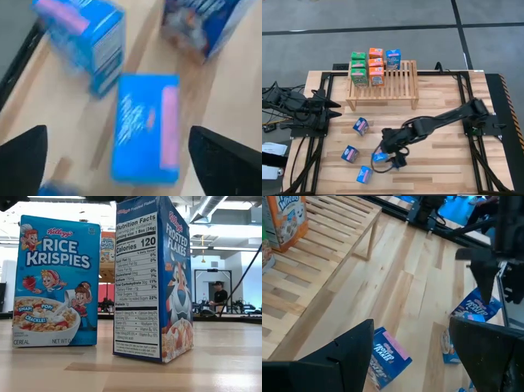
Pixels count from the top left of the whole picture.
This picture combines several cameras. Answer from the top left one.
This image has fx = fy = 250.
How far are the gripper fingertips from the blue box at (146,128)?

5.2 cm.

